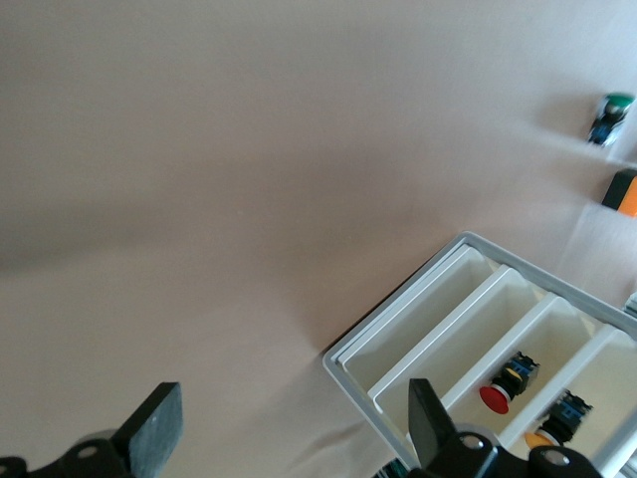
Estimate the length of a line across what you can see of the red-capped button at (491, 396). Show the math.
True size ≈ 3.9 cm
Opposite edges: (482, 387), (507, 412)
Apparent size = √((507 − 482)² + (412 − 387)²) = 35 px
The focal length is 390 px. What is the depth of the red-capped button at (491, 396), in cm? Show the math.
Depth = focal length × true size ÷ apparent size = 390 × 3.9 ÷ 35 = 43.5 cm
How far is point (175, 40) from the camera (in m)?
0.262
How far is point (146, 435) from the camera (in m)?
0.120
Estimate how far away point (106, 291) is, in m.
0.320
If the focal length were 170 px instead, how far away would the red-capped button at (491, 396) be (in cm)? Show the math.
Depth = focal length × true size ÷ apparent size = 170 × 3.9 ÷ 35 = 18.9 cm
